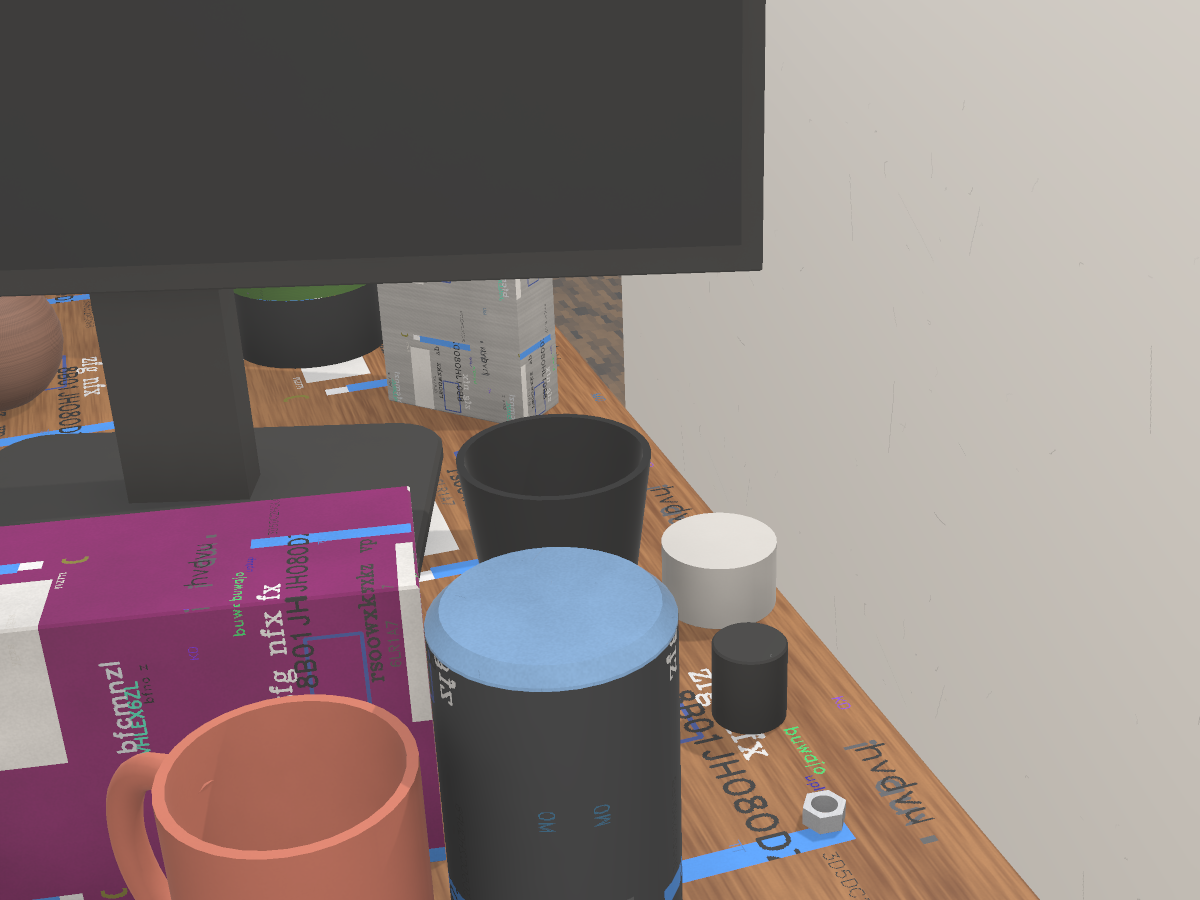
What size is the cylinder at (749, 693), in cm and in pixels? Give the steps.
Real size ≈ 3.9 cm
Edges: (749, 622), (749, 734)
Apparent size = 734 − 622 = 112 px
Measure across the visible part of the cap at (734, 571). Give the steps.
Real size ≈ 4.4 cm
Edges: (662, 571), (775, 571)
Apparent size = 775 − 662 = 113 px
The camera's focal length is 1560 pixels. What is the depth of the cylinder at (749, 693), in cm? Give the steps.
Depth = focal length × real size / apparent size = 1560 × 3.9 / 112 = 54.3 cm
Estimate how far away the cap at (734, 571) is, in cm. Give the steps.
Depth = focal length × real size / apparent size = 1560 × 4.4 / 113 = 60.7 cm
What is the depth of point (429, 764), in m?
0.479
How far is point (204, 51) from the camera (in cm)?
60.8
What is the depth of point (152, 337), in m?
0.671
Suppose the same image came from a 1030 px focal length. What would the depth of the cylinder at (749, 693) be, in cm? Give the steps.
Depth = focal length × real size / apparent size = 1030 × 3.9 / 112 = 35.9 cm
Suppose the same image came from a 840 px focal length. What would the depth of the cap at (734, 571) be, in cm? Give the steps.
Depth = focal length × real size / apparent size = 840 × 4.4 / 113 = 32.7 cm
